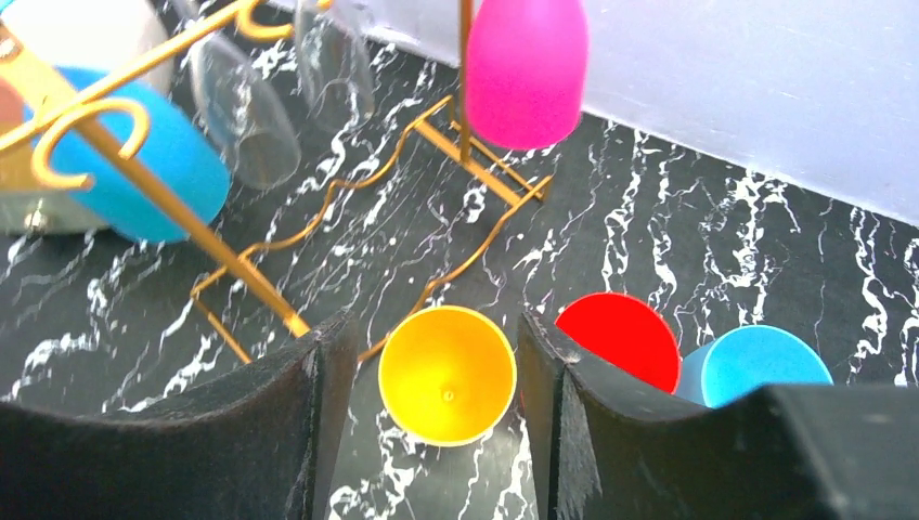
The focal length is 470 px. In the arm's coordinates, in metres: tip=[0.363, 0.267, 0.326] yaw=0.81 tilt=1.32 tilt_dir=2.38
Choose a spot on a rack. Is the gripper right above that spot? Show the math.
Rack: at (68, 108)
Going straight down, the gripper lands at: (446, 417)
Error right in the picture ≈ -0.114 m
Error up in the picture ≈ 0.059 m
Picture right, in the arm's axes = (cos(yaw), sin(yaw)) = (cos(0.81), sin(0.81)) = (0.689, 0.724)
Picture up, in the arm's axes = (-sin(yaw), cos(yaw)) = (-0.724, 0.689)
Move = error right × picture right + error up × picture up = -0.114 × (0.689, 0.724) + 0.059 × (-0.724, 0.689) = (-0.121, -0.042) m
New position = tip + move = (0.363, 0.267) + (-0.121, -0.042) = (0.242, 0.225) m
Length of the move = √((-0.121)² + (-0.042)²) = 0.128 m
Lined up (within 0.02 m)? 0.128 ≥ 0.02, so no
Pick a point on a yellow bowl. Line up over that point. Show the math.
Yellow bowl: at (448, 365)
Going straight down, the gripper lands at: (446, 417)
Error right in the picture ≈ 0.000 m
Error up in the picture ≈ 0.040 m
Picture right, in the arm's axes = (cos(yaw), sin(yaw)) = (cos(0.81), sin(0.81)) = (0.689, 0.724)
Picture up, in the arm's axes = (-sin(yaw), cos(yaw)) = (-0.724, 0.689)
Move = error right × picture right + error up × picture up = 0.000 × (0.689, 0.724) + 0.040 × (-0.724, 0.689) = (-0.029, 0.028) m
New position = tip + move = (0.363, 0.267) + (-0.029, 0.028) = (0.334, 0.295) m
Length of the move = √((-0.029)² + 0.028²) = 0.040 m
Lined up already (within 0.02 m)? 0.040 ≥ 0.02, so no
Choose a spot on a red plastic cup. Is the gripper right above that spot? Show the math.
Red plastic cup: at (610, 322)
Going straight down, the gripper lands at: (446, 417)
Error right in the picture ≈ 0.114 m
Error up in the picture ≈ 0.054 m
Picture right, in the arm's axes = (cos(yaw), sin(yaw)) = (cos(0.81), sin(0.81)) = (0.689, 0.724)
Picture up, in the arm's axes = (-sin(yaw), cos(yaw)) = (-0.724, 0.689)
Move = error right × picture right + error up × picture up = 0.114 × (0.689, 0.724) + 0.054 × (-0.724, 0.689) = (0.039, 0.120) m
New position = tip + move = (0.363, 0.267) + (0.039, 0.120) = (0.402, 0.387) m
Length of the move = √(0.039² + 0.120²) = 0.126 m
Lined up (within 0.02 m)? 0.126 ≥ 0.02, so no
